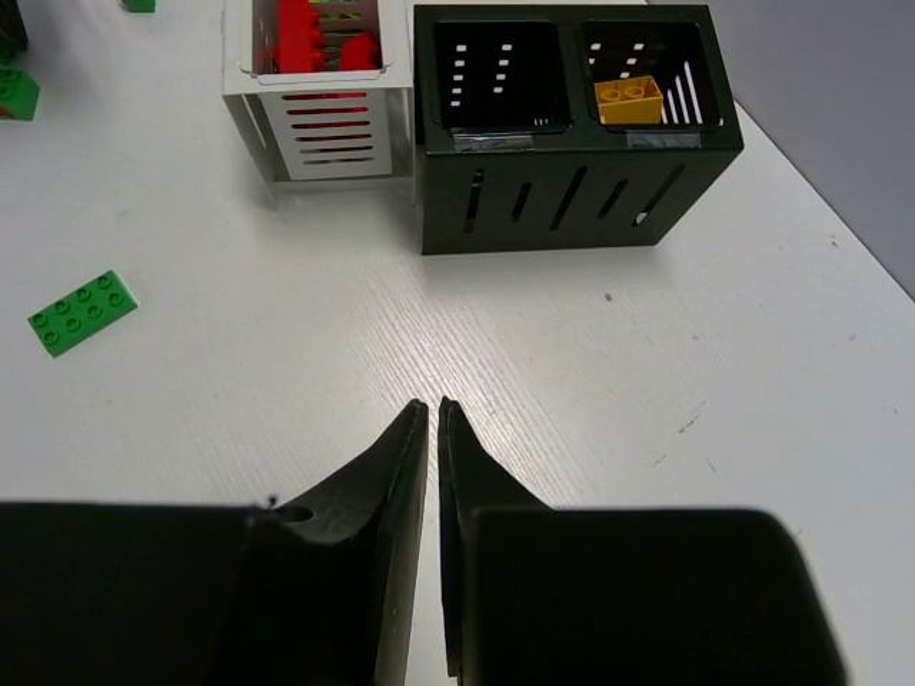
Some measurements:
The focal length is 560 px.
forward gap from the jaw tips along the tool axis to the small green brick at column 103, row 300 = 19.3 cm
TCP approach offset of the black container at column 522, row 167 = 20.8 cm
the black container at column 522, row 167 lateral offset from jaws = right 4.3 cm
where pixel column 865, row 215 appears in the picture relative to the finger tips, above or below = above
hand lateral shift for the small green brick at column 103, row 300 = left 24.6 cm
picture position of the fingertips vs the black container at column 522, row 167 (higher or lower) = lower
